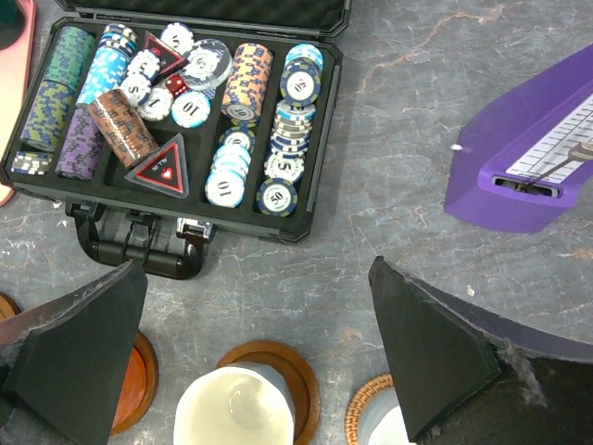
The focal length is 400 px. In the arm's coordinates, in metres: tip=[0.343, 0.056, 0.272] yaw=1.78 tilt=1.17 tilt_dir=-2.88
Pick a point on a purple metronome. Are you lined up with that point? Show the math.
Purple metronome: at (550, 130)
Going straight down, the gripper lands at: (289, 312)
Error right in the picture ≈ 0.192 m
Error up in the picture ≈ 0.117 m
Picture right, in the arm's axes = (cos(yaw), sin(yaw)) = (cos(1.78), sin(1.78)) = (-0.208, 0.978)
Picture up, in the arm's axes = (-sin(yaw), cos(yaw)) = (-0.978, -0.208)
Move = error right * picture right + error up * picture up = 0.192 * (-0.208, 0.978) + 0.117 * (-0.978, -0.208) = (-0.154, 0.163) m
Goal = tip + move = (0.343, 0.056) + (-0.154, 0.163) = (0.189, 0.219) m
Length of the move = sqrt((-0.154)^2 + 0.163^2) = 0.224 m
Lined up (within 0.02 m)? 0.224 >= 0.02, so no
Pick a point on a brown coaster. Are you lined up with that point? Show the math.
Brown coaster: at (275, 354)
Going straight down, the gripper lands at: (289, 312)
Error right in the picture ≈ -0.014 m
Error up in the picture ≈ -0.040 m
Picture right, in the arm's axes = (cos(yaw), sin(yaw)) = (cos(1.78), sin(1.78)) = (-0.208, 0.978)
Picture up, in the arm's axes = (-sin(yaw), cos(yaw)) = (-0.978, -0.208)
Move = error right * picture right + error up * picture up = -0.014 * (-0.208, 0.978) + (-0.040) * (-0.978, -0.208) = (0.042, -0.005) m
Goal = tip + move = (0.343, 0.056) + (0.042, -0.005) = (0.385, 0.051) m
Length of the move = sqrt(0.042^2 + (-0.005)^2) = 0.042 m
Lined up (within 0.02 m)? 0.042 >= 0.02, so no
